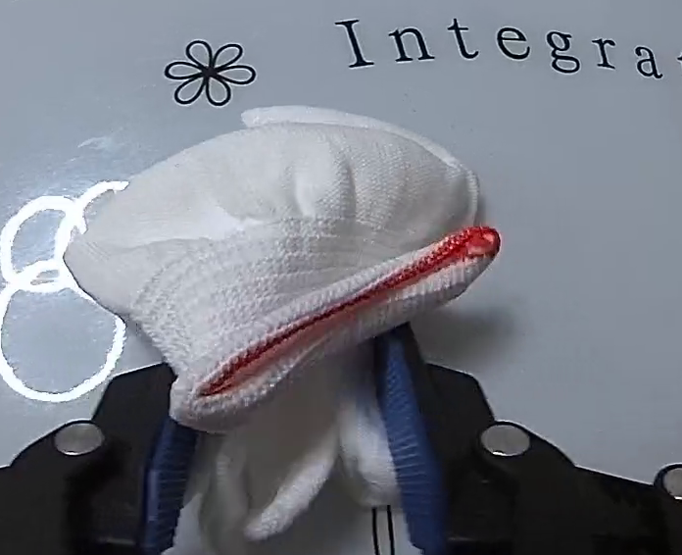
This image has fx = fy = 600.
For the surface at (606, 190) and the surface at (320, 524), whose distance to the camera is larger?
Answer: the surface at (606, 190)
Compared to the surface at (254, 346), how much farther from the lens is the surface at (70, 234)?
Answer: around 2.0 in
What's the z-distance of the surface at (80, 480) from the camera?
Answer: around 2.9 in
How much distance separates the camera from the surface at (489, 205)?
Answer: around 6.1 in
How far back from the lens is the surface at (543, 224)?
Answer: around 6.0 in
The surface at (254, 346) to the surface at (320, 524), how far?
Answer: around 2.2 in
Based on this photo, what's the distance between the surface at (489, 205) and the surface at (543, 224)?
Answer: around 0.6 in
